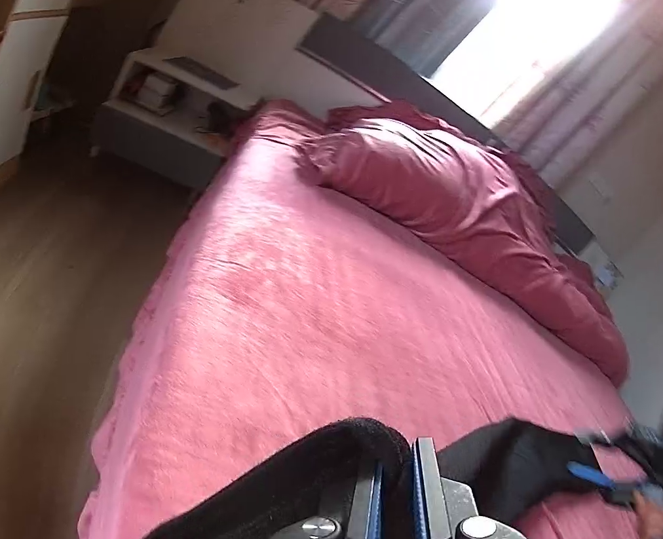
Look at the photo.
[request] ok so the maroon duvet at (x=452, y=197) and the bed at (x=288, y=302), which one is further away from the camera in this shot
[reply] The farther one is the maroon duvet.
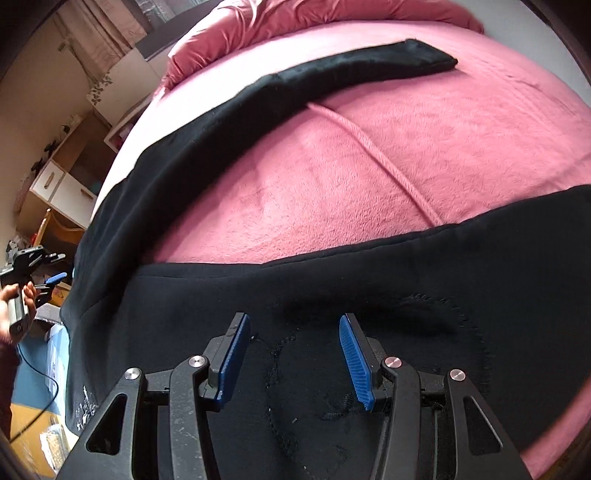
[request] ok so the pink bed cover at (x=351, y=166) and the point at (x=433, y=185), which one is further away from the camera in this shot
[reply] The farther one is the pink bed cover at (x=351, y=166).
